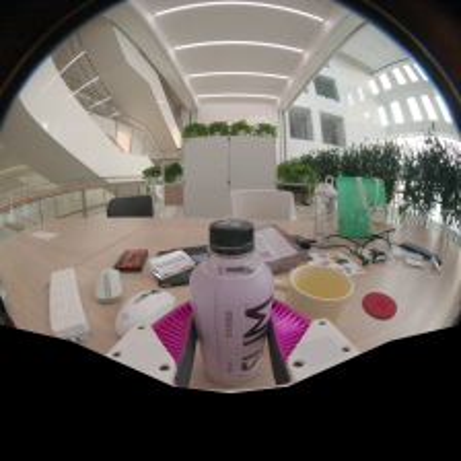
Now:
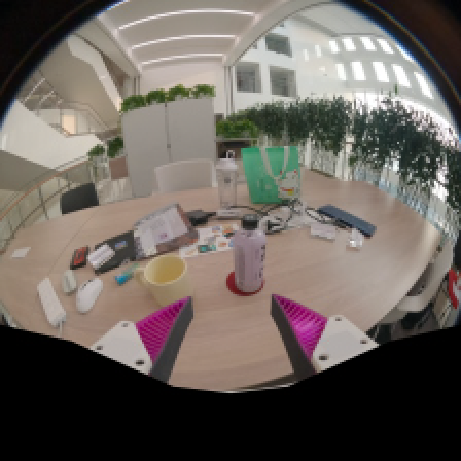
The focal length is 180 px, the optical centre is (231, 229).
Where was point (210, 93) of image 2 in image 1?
[272, 134]
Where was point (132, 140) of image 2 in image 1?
[192, 169]
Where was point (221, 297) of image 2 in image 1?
[368, 323]
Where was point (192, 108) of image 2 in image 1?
[254, 145]
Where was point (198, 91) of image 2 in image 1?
[261, 130]
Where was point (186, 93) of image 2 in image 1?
[249, 130]
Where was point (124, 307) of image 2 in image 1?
hidden
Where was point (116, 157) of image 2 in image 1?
[172, 182]
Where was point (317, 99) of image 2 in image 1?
[371, 145]
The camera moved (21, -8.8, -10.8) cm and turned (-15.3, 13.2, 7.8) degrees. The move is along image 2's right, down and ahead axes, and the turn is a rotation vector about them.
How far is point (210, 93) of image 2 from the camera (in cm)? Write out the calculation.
In image 1: (272, 134)
Lens distortion: too large to triangulate
Depth: about 245.7 cm
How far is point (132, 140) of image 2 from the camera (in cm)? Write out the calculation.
In image 1: (192, 169)
Lens distortion: too large to triangulate
Depth: about 244.9 cm
